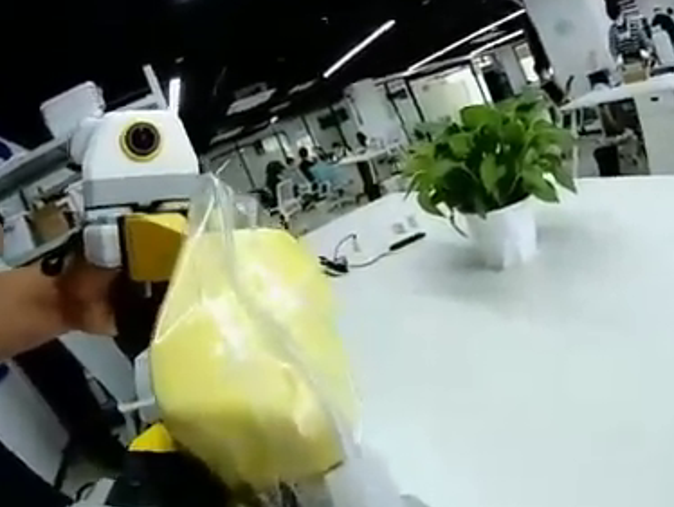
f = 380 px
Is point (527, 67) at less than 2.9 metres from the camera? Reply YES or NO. NO
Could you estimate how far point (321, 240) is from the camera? 1.57 metres
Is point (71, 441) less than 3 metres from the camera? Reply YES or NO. YES
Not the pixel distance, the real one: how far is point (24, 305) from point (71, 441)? 2.45 metres
